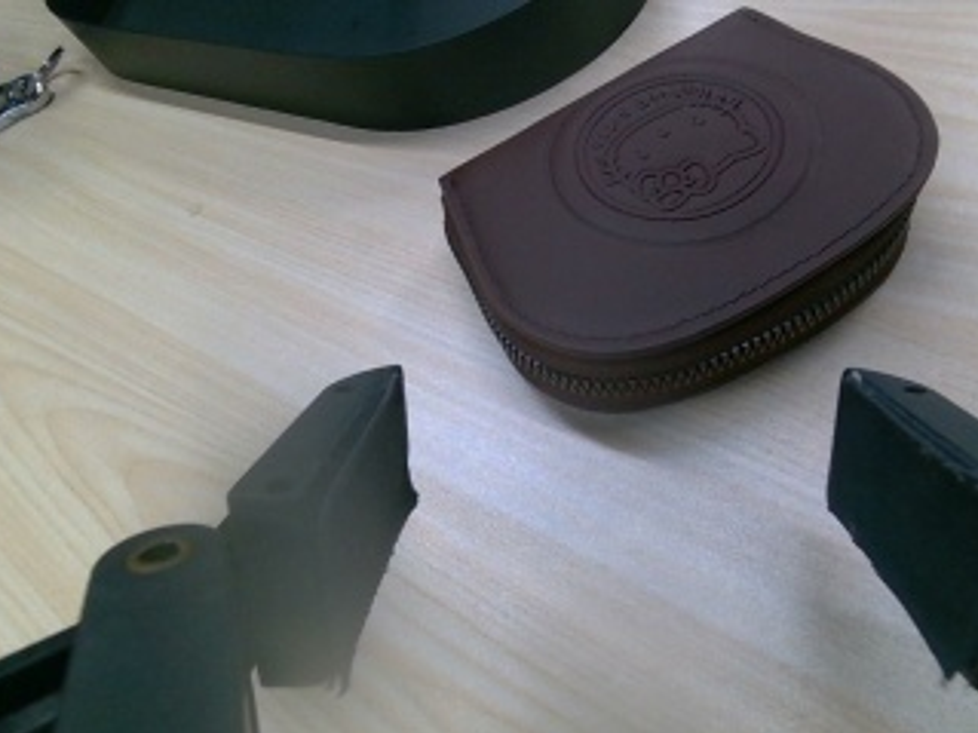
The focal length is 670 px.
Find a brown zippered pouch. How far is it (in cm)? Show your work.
Position in the image: (676, 225)
Endpoints: (493, 330), (916, 93)
Size in the image = sqrt((916 - 493)^2 + (330 - 93)^2) = 485 px
True size: about 10.8 cm
Distance from the camera = focal length * true size / size in the image = 670 * 10.8 / 485 = 14.9 cm
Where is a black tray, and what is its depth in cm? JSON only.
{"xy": [390, 65], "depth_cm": 20.4}
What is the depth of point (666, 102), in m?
0.163
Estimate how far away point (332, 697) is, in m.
0.137
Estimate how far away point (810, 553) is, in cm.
12.9
